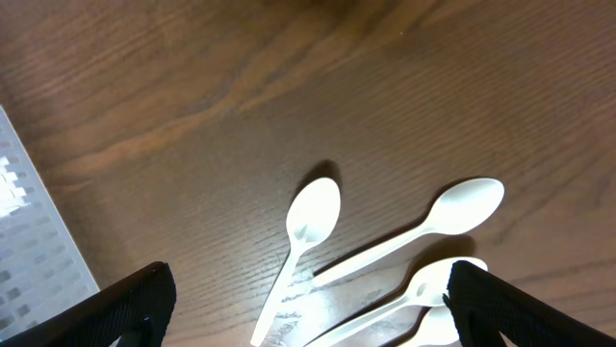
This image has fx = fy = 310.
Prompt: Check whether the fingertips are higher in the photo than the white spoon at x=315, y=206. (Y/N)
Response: N

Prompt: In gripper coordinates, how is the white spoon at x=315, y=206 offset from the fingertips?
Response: 0.7 cm right / 5.4 cm down / 13.8 cm forward

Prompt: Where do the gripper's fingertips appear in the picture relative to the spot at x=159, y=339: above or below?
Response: above

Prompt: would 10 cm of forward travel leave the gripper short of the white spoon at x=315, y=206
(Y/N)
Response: Y

